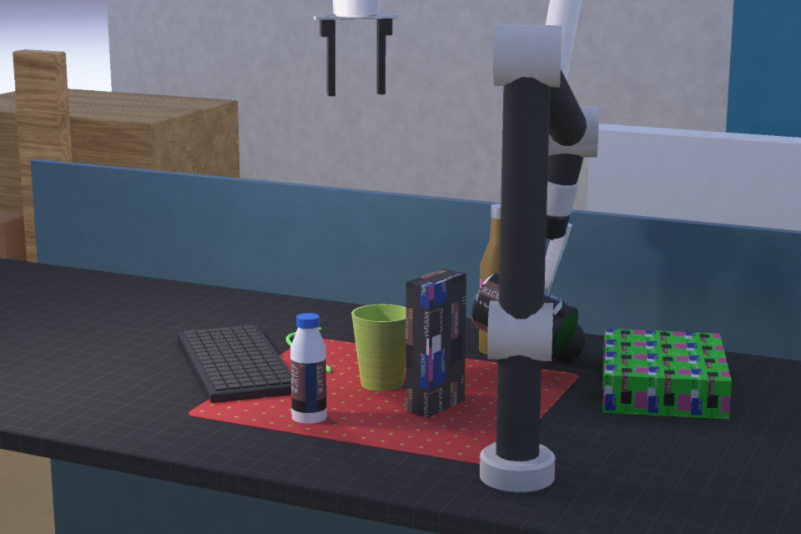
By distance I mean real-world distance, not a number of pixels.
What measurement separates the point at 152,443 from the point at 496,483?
18.31 inches

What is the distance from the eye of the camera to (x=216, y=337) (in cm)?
223.4

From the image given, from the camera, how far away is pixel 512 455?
67.46 inches

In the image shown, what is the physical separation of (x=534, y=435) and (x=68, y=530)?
5.610 ft

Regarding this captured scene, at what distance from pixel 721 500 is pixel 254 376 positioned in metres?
0.707

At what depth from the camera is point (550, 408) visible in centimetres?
198.5

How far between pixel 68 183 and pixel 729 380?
151.5 centimetres

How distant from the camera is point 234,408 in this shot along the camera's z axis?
1.980 m

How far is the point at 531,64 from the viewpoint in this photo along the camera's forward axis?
62.77 inches

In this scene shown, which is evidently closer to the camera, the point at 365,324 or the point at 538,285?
the point at 538,285

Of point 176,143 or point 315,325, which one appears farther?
point 176,143

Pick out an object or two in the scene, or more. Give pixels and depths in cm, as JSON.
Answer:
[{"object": "bottle", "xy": [308, 371], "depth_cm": 190.5}, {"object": "cup", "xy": [380, 345], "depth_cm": 202.1}]

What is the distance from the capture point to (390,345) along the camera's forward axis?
6.637 feet

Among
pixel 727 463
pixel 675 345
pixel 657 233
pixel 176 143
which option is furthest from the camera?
pixel 176 143

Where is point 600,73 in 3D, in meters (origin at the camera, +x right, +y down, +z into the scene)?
(0.784, -0.758, 5.589)

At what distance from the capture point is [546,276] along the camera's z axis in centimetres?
210.2

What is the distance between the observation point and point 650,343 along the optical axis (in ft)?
6.852

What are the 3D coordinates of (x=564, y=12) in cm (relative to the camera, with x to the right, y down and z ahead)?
(24.7, -38.4, 214.7)
